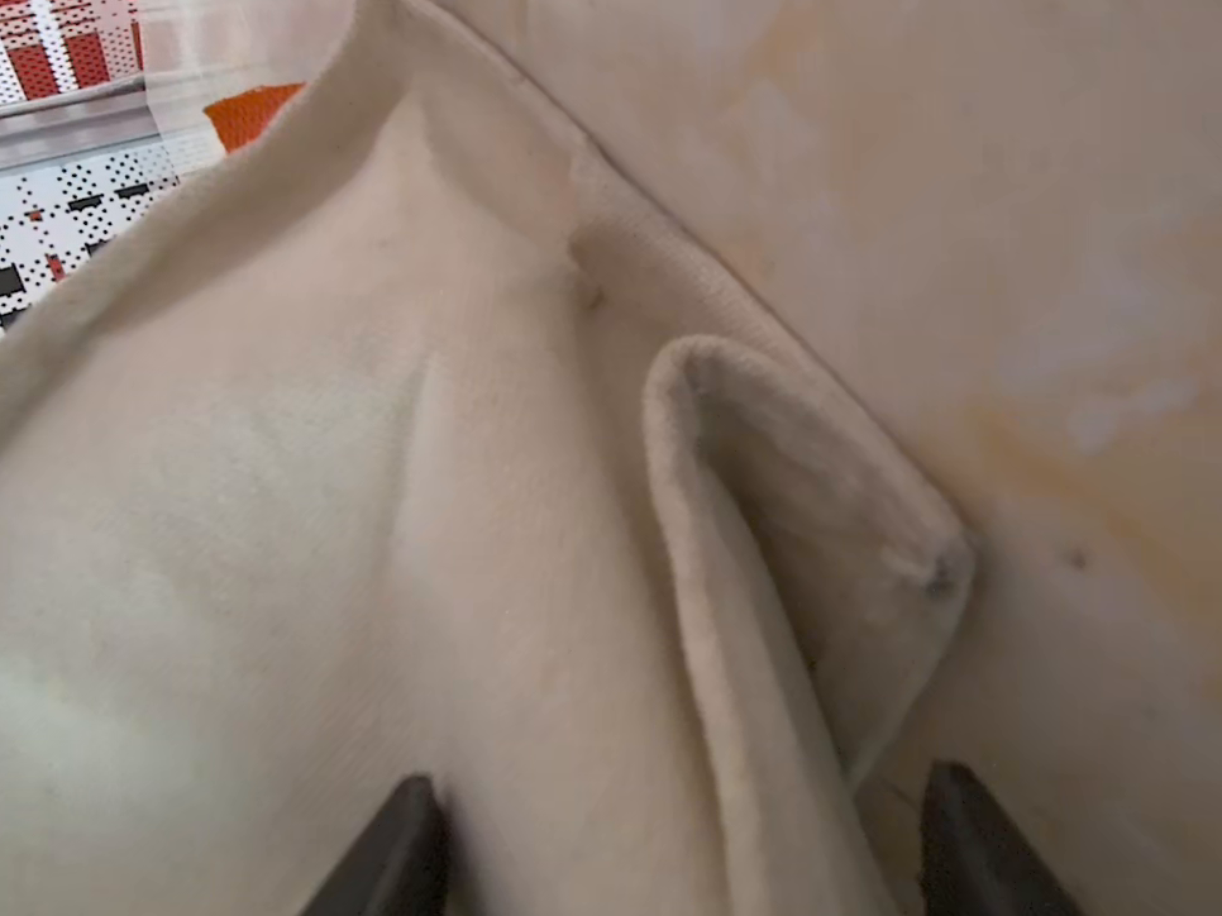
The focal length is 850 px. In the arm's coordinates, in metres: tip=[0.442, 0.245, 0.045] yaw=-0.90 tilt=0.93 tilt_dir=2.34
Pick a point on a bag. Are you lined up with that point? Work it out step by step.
Bag: at (702, 659)
Spot straight below the gripper: (666, 839)
Offset right in the image ≈ 0.000 m
Offset up in the image ≈ 0.024 m
Image right, in the arm's axes = (cos(yaw), sin(yaw)) = (cos(-0.90), sin(-0.90)) = (0.622, -0.783)
Image up, in the arm's axes = (-sin(yaw), cos(yaw)) = (0.783, 0.622)
Move = offset right · image right + offset up · image up = 0.000 · (0.622, -0.783) + 0.024 · (0.783, 0.622) = (0.019, 0.015) m
Target = tip + move = (0.442, 0.245) + (0.019, 0.015) = (0.461, 0.260) m
Distance to move = √(0.019² + 0.015²) = 0.024 m
Lined up (within 0.02 m)? 0.024 ≥ 0.02, so no
